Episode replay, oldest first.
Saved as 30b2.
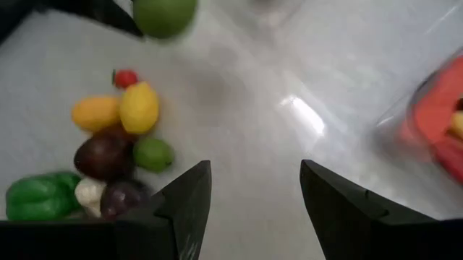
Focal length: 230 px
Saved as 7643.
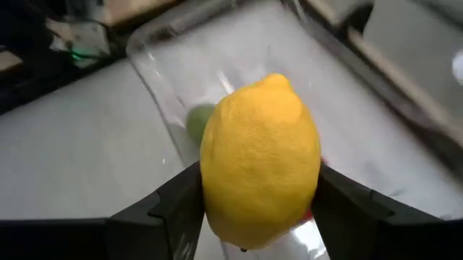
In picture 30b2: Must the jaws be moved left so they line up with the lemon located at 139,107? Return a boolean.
true
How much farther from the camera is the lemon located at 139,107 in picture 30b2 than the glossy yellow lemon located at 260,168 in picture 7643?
22.5 cm
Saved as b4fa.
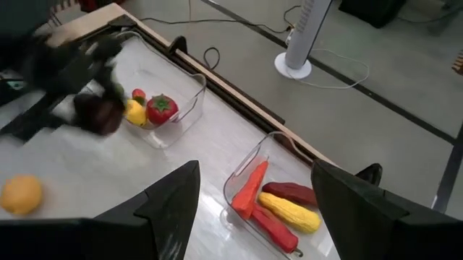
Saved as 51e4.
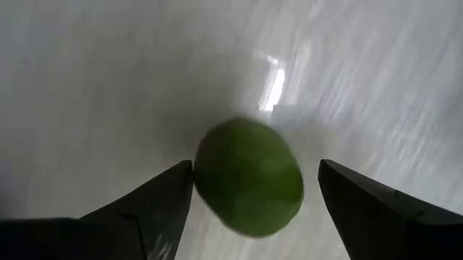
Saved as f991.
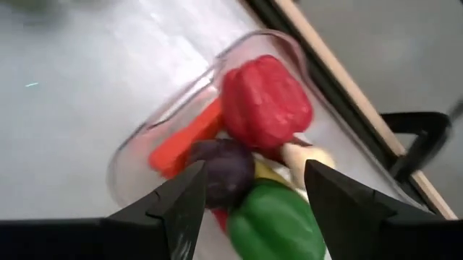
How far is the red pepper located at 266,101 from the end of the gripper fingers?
9.1 cm
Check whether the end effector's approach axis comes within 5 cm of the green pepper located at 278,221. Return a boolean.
false
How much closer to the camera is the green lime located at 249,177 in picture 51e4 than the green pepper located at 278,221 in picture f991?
8.9 cm
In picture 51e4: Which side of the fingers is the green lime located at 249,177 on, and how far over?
left by 0.4 cm
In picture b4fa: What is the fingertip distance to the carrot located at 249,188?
34.2 cm
